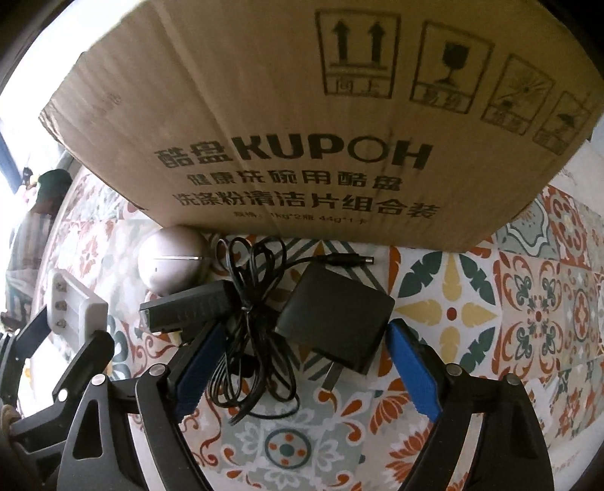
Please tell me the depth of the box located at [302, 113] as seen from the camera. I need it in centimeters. It's 5.6 centimeters away.
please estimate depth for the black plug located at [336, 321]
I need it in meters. It's roughly 0.110 meters from the lens.
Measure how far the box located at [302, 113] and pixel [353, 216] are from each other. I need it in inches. Just about 2.5 inches.
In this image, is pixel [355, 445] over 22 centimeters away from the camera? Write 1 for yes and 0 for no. 0
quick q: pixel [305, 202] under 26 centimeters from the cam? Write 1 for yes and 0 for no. 1
